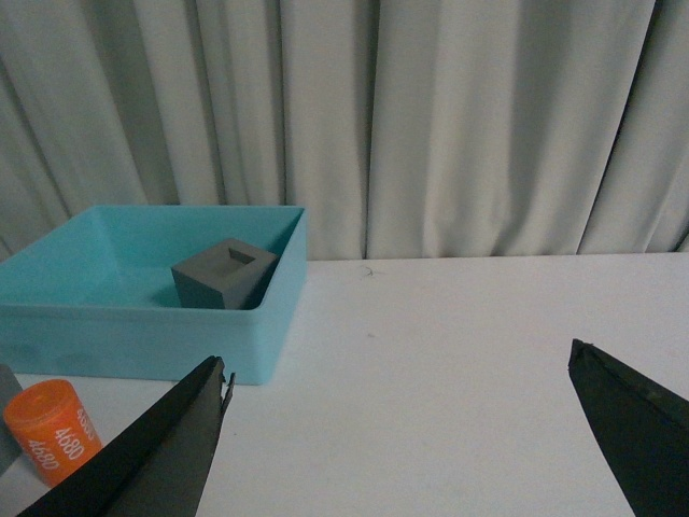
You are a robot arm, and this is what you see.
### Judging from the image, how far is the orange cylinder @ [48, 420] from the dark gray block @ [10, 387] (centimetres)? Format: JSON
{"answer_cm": 7.4}

